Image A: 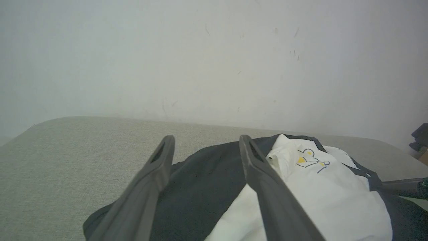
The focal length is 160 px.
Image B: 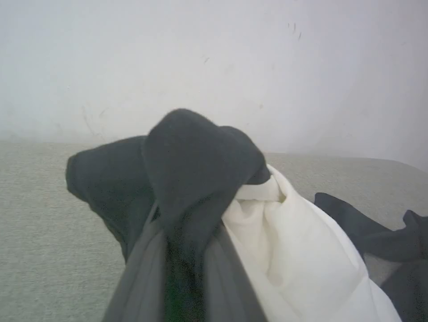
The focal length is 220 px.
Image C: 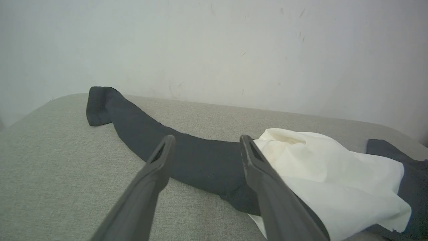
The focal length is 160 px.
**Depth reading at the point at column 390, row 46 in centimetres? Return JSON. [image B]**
{"answer_cm": 50.2}

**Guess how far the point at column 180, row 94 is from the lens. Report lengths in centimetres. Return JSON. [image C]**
{"answer_cm": 61.6}

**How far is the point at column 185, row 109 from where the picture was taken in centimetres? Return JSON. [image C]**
{"answer_cm": 40.2}

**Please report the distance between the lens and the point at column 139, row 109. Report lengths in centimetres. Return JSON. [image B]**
{"answer_cm": 46.2}

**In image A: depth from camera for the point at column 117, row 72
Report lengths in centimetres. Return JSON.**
{"answer_cm": 50.2}

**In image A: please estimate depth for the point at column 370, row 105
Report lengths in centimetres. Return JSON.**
{"answer_cm": 63.6}

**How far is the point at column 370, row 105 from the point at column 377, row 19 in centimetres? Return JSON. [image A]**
{"answer_cm": 33.0}

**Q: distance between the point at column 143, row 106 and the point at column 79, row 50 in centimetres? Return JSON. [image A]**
{"answer_cm": 23.7}

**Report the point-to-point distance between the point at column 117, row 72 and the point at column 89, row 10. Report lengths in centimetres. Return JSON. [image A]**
{"answer_cm": 16.9}

